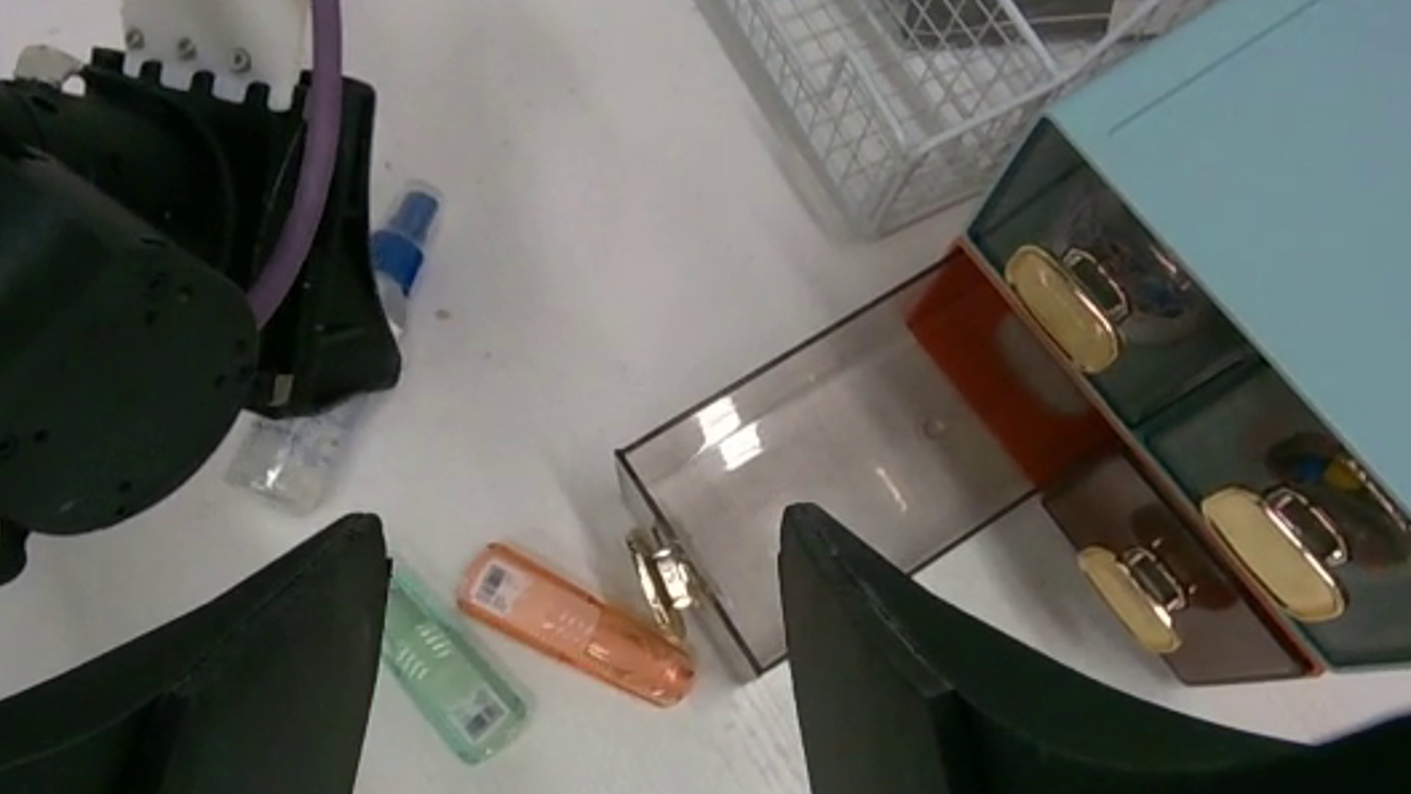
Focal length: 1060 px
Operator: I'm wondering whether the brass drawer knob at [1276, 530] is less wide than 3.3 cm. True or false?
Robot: true
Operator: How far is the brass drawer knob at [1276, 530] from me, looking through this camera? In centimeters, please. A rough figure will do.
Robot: about 26 cm
